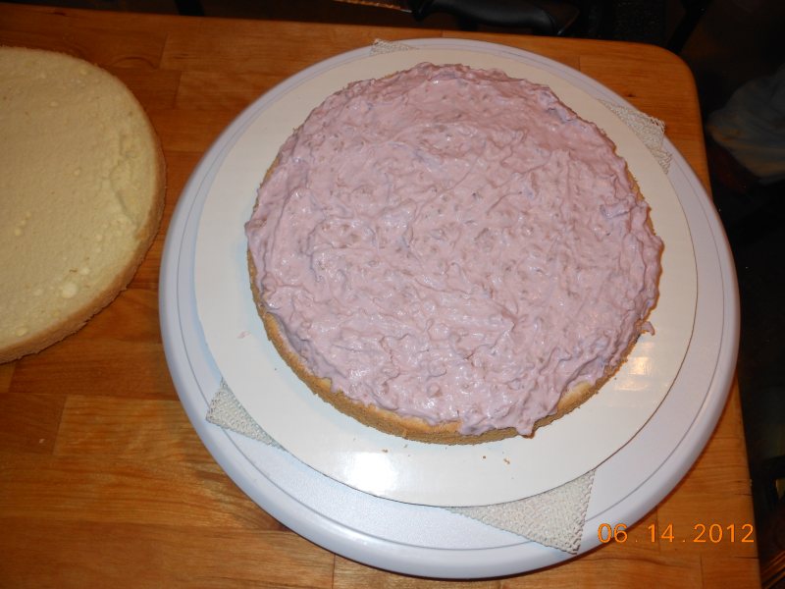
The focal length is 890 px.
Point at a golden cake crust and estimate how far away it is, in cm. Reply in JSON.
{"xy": [415, 422], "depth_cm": 46.8}
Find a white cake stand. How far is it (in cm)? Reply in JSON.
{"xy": [439, 526], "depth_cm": 48.5}
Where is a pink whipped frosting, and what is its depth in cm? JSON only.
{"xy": [455, 246], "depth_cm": 46.8}
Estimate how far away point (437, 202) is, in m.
0.474
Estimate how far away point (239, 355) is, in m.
0.507
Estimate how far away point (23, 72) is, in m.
0.610
